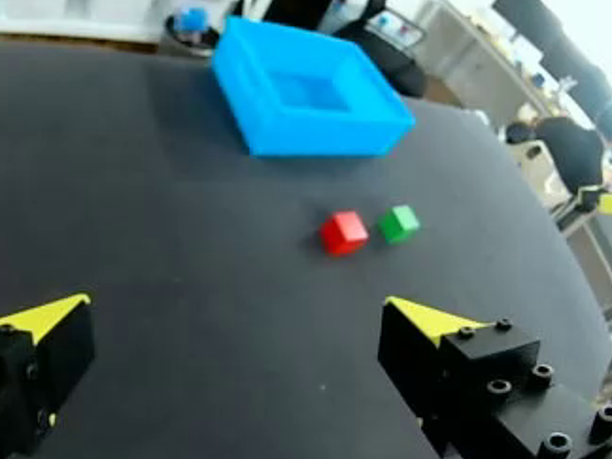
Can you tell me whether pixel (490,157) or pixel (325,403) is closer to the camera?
pixel (325,403)

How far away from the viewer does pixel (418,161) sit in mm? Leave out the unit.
605

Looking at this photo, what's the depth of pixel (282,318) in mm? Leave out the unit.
329

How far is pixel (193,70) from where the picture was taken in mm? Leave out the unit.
444

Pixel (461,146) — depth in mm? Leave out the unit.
744

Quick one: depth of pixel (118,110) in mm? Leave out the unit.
347

